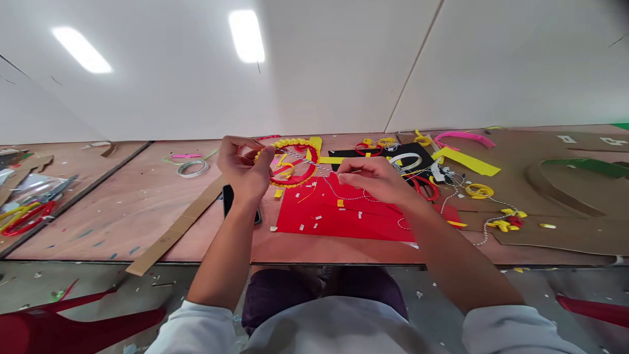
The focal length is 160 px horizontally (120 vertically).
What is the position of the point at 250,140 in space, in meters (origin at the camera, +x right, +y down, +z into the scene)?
(-0.088, -0.066, 0.214)

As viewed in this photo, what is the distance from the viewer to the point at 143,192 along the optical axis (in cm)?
44.4

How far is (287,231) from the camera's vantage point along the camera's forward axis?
356mm

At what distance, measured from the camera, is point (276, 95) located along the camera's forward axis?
0.505 meters

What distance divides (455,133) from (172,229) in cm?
97.0

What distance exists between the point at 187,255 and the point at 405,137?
794 mm

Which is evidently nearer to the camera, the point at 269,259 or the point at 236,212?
the point at 236,212

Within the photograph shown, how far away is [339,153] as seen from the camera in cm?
57.0

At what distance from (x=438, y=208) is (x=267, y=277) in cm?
63.1

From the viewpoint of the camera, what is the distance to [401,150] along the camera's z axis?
1.856ft

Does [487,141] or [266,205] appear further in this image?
[487,141]

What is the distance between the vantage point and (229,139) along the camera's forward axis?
20.6cm

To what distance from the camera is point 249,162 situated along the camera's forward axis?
0.250 metres

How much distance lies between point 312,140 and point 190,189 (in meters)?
0.456

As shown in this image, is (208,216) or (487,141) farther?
(487,141)

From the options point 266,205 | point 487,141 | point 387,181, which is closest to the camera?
point 387,181

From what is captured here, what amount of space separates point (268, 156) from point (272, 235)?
0.242m

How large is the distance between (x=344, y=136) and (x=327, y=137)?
0.213ft

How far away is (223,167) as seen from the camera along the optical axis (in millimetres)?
211

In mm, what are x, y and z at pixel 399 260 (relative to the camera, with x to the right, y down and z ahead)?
(158, 208, 320)

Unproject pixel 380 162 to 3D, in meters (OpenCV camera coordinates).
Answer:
(0.093, -0.027, 0.234)

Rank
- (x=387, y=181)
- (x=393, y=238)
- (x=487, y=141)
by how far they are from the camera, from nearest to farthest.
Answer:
1. (x=387, y=181)
2. (x=393, y=238)
3. (x=487, y=141)

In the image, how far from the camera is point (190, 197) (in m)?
0.426
